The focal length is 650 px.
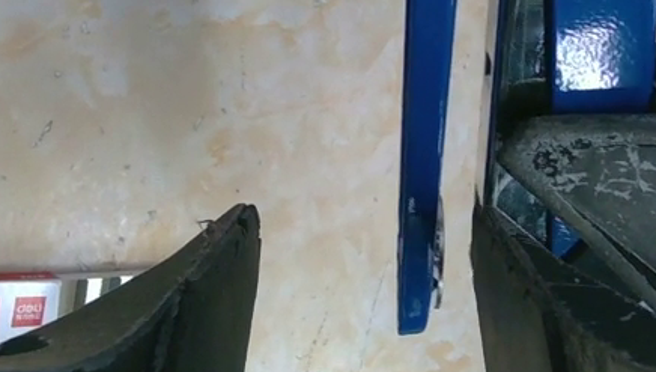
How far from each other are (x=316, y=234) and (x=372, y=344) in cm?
8.2

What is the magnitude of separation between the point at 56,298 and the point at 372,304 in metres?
0.178

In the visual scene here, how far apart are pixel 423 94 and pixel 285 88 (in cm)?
18.6

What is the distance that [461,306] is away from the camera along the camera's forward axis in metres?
0.422

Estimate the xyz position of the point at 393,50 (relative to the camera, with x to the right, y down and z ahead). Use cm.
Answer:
(3.6, -7.3, 34.6)

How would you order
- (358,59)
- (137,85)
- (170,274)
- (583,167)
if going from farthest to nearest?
(358,59)
(137,85)
(583,167)
(170,274)

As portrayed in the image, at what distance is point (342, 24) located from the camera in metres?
0.318

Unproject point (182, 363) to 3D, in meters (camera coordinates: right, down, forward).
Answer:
(-0.019, 0.023, 0.087)

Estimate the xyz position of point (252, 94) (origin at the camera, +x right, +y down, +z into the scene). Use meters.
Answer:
(-0.033, -0.041, 0.289)

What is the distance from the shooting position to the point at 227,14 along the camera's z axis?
27.3 centimetres

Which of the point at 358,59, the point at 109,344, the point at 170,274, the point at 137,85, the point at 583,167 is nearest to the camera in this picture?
the point at 109,344

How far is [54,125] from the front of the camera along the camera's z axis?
9.21 inches

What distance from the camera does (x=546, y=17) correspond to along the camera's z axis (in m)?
0.117

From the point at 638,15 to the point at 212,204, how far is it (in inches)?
8.01

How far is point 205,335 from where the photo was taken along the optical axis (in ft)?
0.320

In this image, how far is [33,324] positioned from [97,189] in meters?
0.051

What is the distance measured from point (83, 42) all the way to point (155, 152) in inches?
1.98

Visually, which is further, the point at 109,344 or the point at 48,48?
the point at 48,48

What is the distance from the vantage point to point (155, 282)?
102mm

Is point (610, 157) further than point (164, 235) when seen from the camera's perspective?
No

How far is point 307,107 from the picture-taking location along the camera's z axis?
31.0cm

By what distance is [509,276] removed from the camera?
105 millimetres

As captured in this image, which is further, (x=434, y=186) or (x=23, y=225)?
(x=23, y=225)
